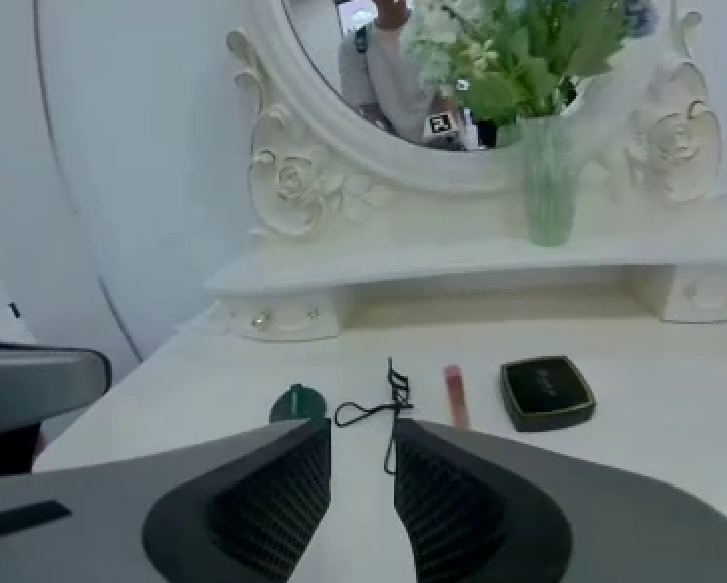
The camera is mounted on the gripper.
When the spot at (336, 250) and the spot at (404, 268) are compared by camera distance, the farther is the spot at (336, 250).
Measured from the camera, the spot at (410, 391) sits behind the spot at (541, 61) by 9.9 cm.
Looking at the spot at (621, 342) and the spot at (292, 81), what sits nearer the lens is the spot at (621, 342).
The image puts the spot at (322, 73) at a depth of 34.6 cm.
